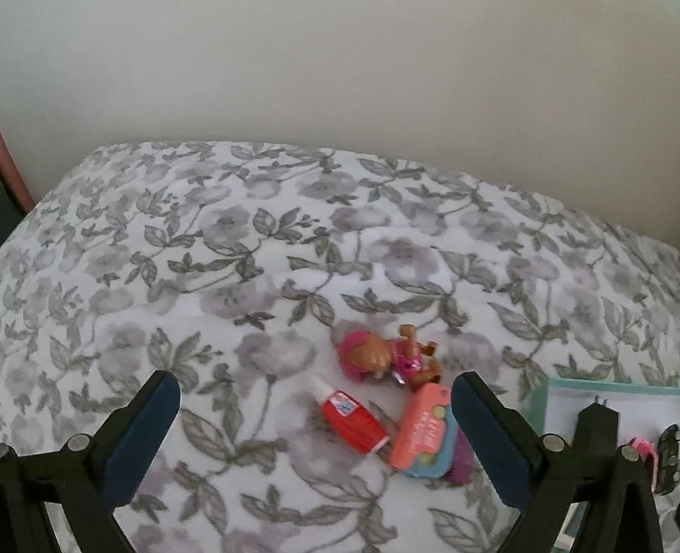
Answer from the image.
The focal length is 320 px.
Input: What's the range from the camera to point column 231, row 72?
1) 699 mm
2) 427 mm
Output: 2
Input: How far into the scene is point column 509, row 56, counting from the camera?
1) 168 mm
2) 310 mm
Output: 2
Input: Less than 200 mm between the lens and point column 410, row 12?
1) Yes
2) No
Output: 2
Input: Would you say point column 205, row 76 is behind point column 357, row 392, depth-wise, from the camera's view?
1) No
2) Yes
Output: 2
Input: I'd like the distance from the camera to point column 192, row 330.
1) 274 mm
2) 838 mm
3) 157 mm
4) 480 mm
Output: 1
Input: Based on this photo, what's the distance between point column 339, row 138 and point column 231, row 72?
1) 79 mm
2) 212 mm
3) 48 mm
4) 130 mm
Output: 2
